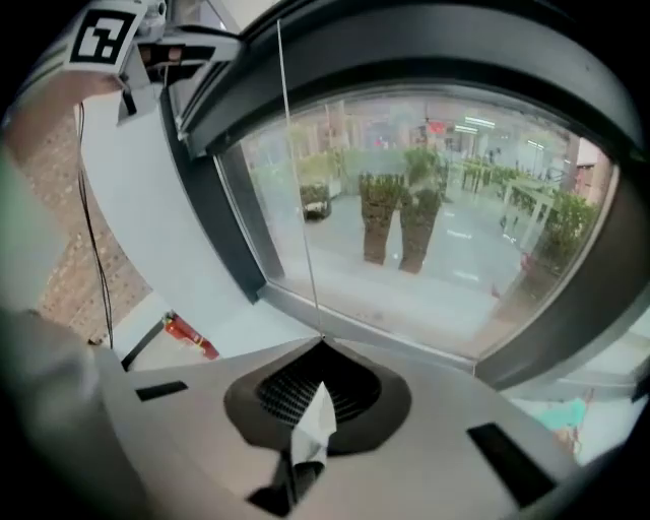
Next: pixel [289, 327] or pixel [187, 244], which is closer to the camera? pixel [187, 244]
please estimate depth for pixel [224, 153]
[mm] around 370 millimeters
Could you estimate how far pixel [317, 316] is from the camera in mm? around 554 millimeters
